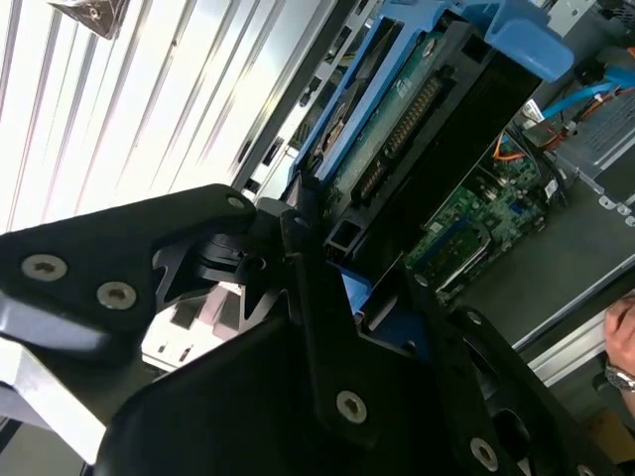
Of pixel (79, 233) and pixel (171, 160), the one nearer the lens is pixel (79, 233).
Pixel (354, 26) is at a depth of 0.26 m.
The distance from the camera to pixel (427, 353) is 0.09 m.
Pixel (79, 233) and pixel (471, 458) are 0.09 m apart.
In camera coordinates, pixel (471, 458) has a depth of 0.07 m.
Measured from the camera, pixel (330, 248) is 0.13 m away.
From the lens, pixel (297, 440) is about 0.06 m away.
